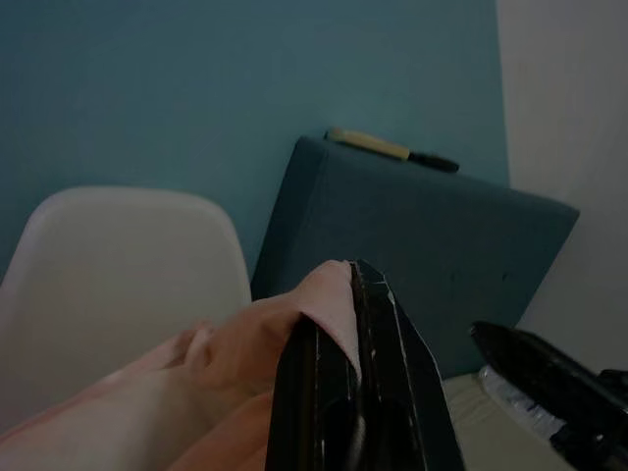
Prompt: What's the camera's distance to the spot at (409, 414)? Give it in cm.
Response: 6.1 centimeters

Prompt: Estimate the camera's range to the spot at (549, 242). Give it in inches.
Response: 36.4 inches

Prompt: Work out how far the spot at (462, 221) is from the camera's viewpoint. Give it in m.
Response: 0.776 meters

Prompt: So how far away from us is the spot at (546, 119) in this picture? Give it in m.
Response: 0.849 meters

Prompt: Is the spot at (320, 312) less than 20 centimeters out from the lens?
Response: yes

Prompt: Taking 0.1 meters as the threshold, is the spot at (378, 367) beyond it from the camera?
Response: no

